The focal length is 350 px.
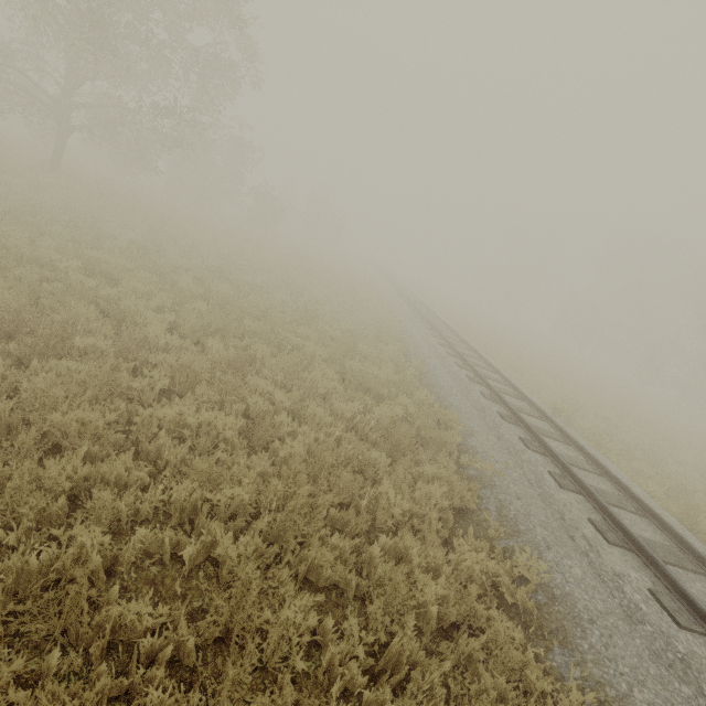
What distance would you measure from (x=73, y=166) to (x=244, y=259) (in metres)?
13.2

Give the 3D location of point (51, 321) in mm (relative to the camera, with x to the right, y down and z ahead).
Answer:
(-4841, -504, 5664)

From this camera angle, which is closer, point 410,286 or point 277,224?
point 277,224

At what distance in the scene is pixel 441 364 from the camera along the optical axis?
12.4 meters

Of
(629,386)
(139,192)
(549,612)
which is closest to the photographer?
(549,612)

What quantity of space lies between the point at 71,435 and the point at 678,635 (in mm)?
7373

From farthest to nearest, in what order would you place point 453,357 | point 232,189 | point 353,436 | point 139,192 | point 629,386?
1. point 629,386
2. point 232,189
3. point 139,192
4. point 453,357
5. point 353,436

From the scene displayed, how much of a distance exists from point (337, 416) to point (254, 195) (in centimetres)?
2688

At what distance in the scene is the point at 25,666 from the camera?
2.37 metres

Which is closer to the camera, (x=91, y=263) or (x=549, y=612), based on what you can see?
(x=549, y=612)

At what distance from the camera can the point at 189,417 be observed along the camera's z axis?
4477mm

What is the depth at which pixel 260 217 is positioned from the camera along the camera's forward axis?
29.2 meters

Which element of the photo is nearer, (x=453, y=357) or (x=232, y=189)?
(x=453, y=357)

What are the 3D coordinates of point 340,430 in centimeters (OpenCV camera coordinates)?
(-22, 135, 614)

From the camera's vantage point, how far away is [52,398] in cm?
398

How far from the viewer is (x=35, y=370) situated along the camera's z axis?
14.9 ft

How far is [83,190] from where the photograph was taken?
1521 centimetres

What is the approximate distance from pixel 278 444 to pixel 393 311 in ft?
48.3

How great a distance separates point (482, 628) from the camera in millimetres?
3717

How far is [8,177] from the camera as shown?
38.7 ft
